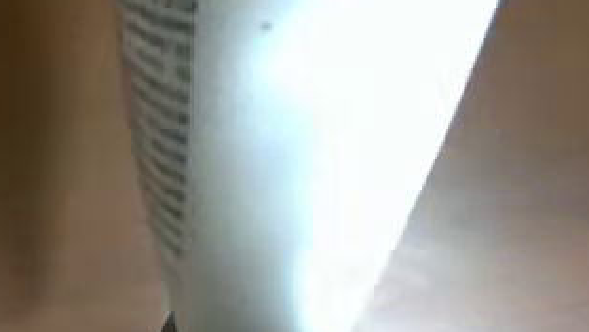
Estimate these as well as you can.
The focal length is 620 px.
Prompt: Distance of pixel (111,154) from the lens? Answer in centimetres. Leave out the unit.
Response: 16.8

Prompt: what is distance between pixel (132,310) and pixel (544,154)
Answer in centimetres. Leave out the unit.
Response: 15.3

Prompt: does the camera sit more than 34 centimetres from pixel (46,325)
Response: No.

